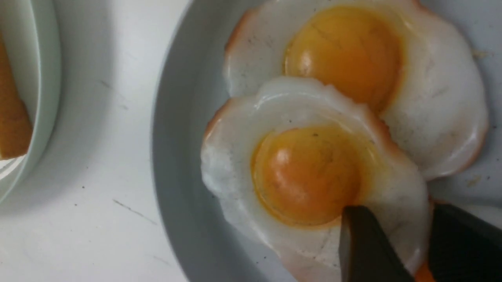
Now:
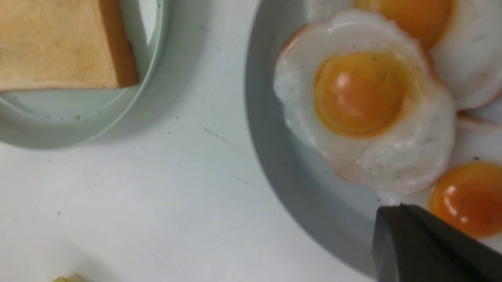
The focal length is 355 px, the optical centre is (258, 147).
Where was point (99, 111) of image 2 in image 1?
out of view
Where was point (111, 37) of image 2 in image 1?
out of view
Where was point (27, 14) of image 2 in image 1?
out of view
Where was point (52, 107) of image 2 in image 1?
out of view
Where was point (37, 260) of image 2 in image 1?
out of view
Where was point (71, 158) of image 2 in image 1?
out of view
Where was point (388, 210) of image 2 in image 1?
on the gripper
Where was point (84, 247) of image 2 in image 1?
out of view
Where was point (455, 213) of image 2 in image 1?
out of view
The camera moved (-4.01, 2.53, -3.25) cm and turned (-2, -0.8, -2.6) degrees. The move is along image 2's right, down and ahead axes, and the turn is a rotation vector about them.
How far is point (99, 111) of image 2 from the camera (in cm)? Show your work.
Same point in image 1: out of view, so can't triangulate
Depth ≈ 21.0 cm
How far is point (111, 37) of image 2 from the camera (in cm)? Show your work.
Same point in image 1: out of view, so can't triangulate
Depth ≈ 18.1 cm
